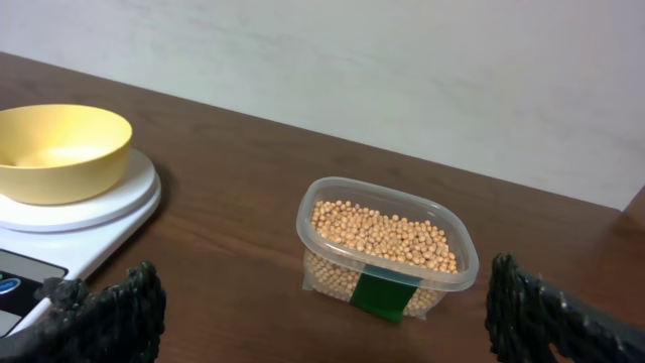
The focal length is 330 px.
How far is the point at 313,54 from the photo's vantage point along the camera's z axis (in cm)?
55.7

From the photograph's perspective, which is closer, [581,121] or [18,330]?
[18,330]

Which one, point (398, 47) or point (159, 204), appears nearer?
point (159, 204)

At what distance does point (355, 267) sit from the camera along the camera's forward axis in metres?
0.26

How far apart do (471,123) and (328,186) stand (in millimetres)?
386

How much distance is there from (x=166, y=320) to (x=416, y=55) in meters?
0.51

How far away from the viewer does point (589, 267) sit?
0.42 metres

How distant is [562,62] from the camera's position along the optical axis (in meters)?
0.53

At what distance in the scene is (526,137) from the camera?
1.953 ft

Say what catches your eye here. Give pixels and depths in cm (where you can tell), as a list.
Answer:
- beans (383, 232): 31.3 cm
- clear tub (442, 272)

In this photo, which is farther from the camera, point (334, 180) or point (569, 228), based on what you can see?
point (569, 228)

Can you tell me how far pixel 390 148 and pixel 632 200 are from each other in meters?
0.49

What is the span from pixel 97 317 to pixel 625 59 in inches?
28.97

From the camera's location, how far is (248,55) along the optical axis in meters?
0.57

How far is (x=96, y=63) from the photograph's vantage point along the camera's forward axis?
601 millimetres

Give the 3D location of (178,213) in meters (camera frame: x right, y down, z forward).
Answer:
(-0.155, 0.037, 0.360)

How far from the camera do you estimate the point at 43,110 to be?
0.31m

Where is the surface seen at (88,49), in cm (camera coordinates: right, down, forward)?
(-42.1, -23.6, 58.9)
